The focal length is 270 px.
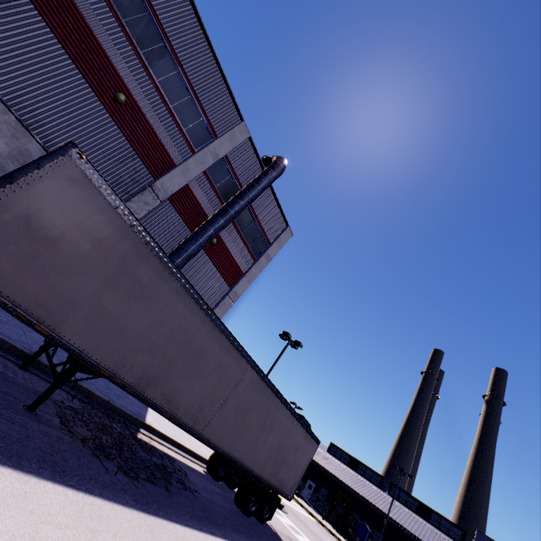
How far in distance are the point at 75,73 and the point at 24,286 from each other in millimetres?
10499

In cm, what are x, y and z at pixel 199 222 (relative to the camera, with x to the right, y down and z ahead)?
(-416, -278, 1575)

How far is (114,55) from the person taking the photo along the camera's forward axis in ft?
37.9

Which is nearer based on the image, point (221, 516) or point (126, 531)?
point (126, 531)

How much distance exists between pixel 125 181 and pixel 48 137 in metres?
2.99

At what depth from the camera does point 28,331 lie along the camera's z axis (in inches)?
364

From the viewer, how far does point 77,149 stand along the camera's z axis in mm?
5242

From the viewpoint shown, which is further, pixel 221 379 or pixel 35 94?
pixel 35 94

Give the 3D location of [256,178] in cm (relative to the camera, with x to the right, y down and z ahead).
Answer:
(-85, -556, 1639)

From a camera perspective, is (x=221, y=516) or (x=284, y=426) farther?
(x=284, y=426)

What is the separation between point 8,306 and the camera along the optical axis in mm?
4781

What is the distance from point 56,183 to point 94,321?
2822mm

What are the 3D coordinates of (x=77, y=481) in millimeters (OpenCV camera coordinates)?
(-3210, 3506, 4496)

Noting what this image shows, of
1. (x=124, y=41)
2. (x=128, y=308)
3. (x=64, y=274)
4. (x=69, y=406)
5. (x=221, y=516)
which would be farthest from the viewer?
(x=124, y=41)

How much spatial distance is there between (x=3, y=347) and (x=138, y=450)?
179 inches

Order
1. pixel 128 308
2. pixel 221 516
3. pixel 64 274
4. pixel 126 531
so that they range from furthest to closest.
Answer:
pixel 221 516 → pixel 128 308 → pixel 64 274 → pixel 126 531

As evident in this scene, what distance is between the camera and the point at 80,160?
5262 millimetres

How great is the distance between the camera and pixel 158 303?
22.2 ft

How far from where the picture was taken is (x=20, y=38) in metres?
9.51

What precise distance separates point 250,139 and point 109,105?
814 centimetres

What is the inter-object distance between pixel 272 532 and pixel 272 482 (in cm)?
203

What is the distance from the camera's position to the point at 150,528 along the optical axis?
486cm

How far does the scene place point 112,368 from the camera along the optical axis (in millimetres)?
6184
